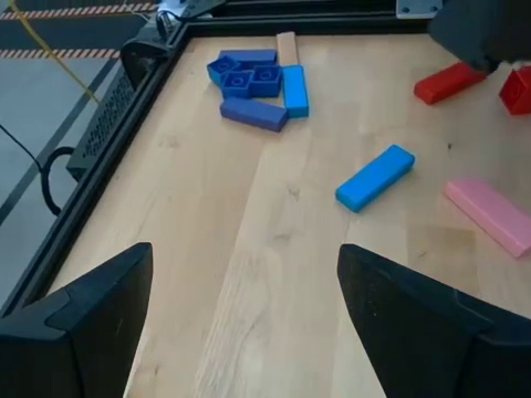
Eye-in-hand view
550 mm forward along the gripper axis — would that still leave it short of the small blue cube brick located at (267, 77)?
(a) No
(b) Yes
a
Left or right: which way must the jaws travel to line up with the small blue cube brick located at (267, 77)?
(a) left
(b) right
b
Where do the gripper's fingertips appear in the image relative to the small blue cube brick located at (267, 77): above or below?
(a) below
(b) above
a
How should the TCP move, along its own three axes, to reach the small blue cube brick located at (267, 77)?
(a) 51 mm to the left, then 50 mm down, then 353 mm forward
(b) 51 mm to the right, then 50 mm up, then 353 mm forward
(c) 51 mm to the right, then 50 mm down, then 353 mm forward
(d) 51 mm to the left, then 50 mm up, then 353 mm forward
b
